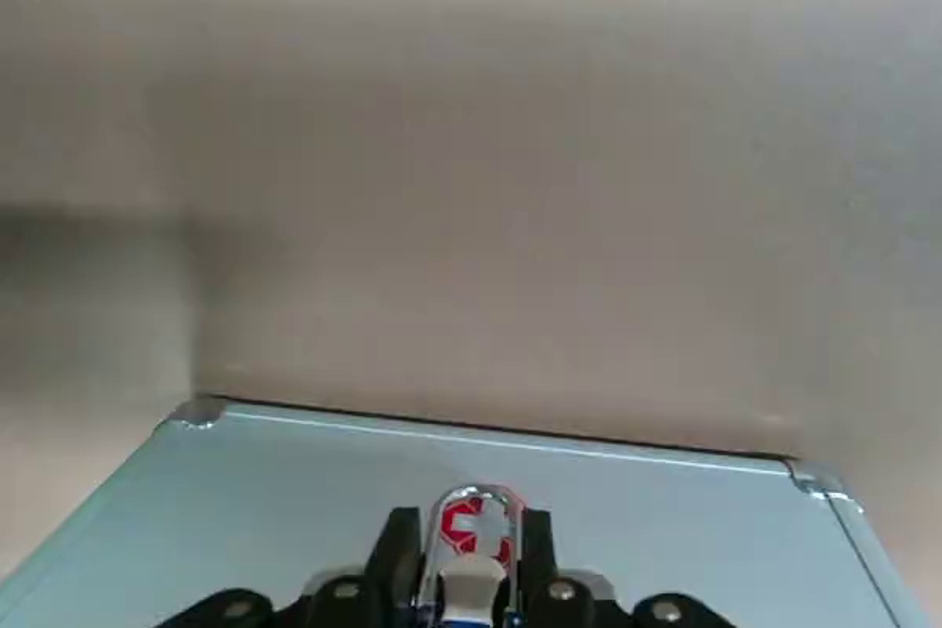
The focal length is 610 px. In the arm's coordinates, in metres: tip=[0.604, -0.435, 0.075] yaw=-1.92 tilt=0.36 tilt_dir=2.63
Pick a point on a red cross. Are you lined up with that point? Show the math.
Red cross: at (468, 522)
Going straight down, the gripper lands at: (472, 542)
Offset right in the image ≈ -0.004 m
Offset up in the image ≈ -0.010 m (measured parallel to the ground, though from here the point appears above the landing spot)
Image right, in the arm's axes = (cos(yaw), sin(yaw)) = (cos(-1.92), sin(-1.92)) = (-0.342, -0.940)
Image up, in the arm's axes = (-sin(yaw), cos(yaw)) = (0.940, -0.342)
Move = offset right * image right + offset up * image up = -0.004 * (-0.342, -0.940) + (-0.010) * (0.940, -0.342) = (-0.008, 0.007) m
Goal = tip + move = (0.604, -0.435) + (-0.008, 0.007) = (0.596, -0.428) m
Distance to move = sqrt((-0.008)^2 + 0.007^2) = 0.011 m
Lined up (within 0.02 m)? 0.011 < 0.02, so yes
